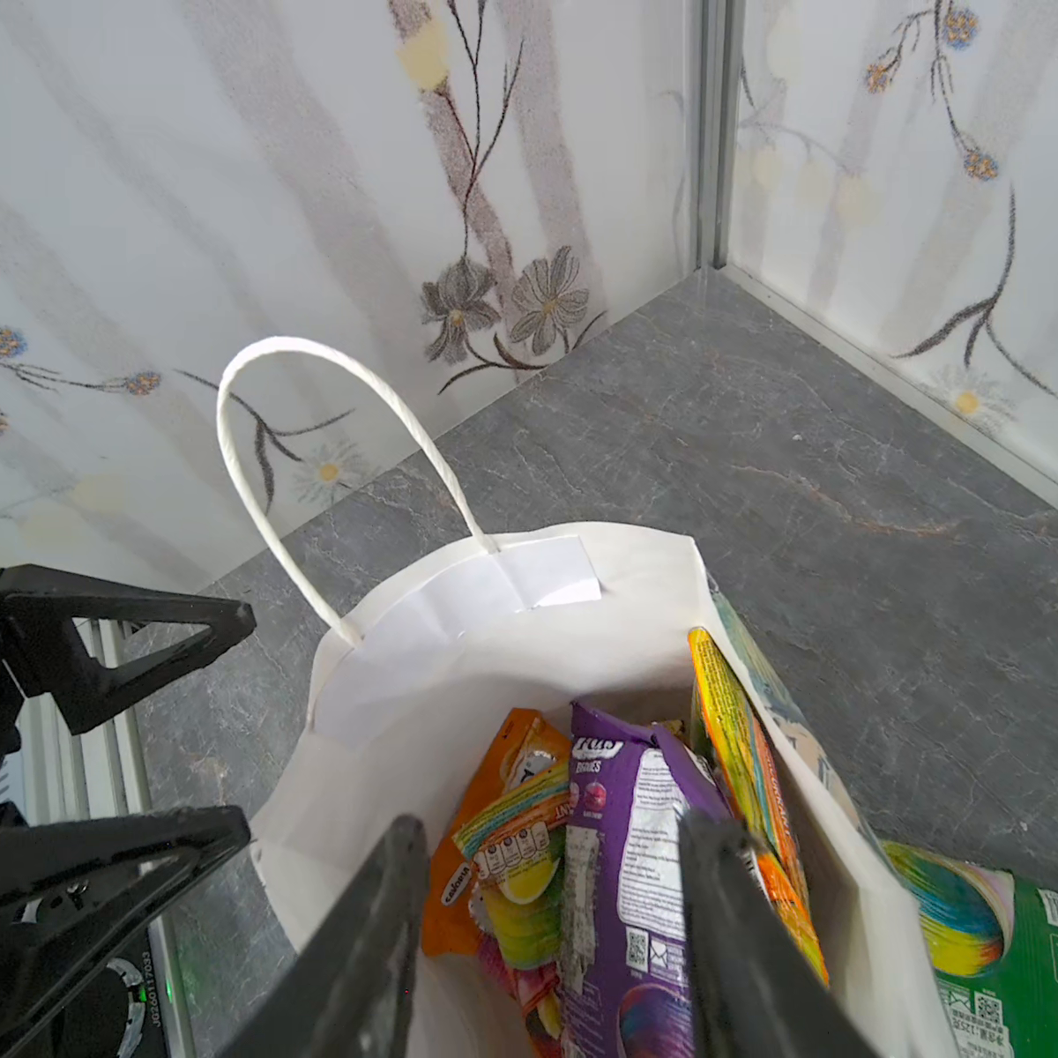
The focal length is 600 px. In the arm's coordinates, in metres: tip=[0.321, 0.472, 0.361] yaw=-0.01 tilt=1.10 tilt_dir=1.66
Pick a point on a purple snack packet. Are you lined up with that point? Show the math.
Purple snack packet: pixel (629, 843)
Going straight down, the gripper lands at: (627, 919)
Offset right in the image ≈ 0.004 m
Offset up in the image ≈ 0.025 m
Image right, in the arm's axes = (cos(yaw), sin(yaw)) = (cos(-0.01), sin(-0.01)) = (1.000, -0.010)
Image up, in the arm's axes = (-sin(yaw), cos(yaw)) = (0.010, 1.000)
Move = offset right · image right + offset up · image up = 0.004 · (1.000, -0.010) + 0.025 · (0.010, 1.000) = (0.004, 0.025) m
Target = tip + move = (0.321, 0.472) + (0.004, 0.025) = (0.325, 0.497) m
Length of the move = √(0.004² + 0.025²) = 0.025 m
Lined up (within 0.02 m)? 0.025 ≥ 0.02, so no
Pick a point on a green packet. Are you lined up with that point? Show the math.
Green packet: pixel (1032, 953)
Going straight down, the gripper lands at: (627, 919)
Offset right in the image ≈ 0.197 m
Offset up in the image ≈ -0.012 m
Image right, in the arm's axes = (cos(yaw), sin(yaw)) = (cos(-0.01), sin(-0.01)) = (1.000, -0.010)
Image up, in the arm's axes = (-sin(yaw), cos(yaw)) = (0.010, 1.000)
Move = offset right · image right + offset up · image up = 0.197 · (1.000, -0.010) + (-0.012) · (0.010, 1.000) = (0.197, -0.014) m
Target = tip + move = (0.321, 0.472) + (0.197, -0.014) = (0.518, 0.458) m
Length of the move = √(0.197² + (-0.014)²) = 0.197 m
Lined up (within 0.02 m)? 0.197 ≥ 0.02, so no
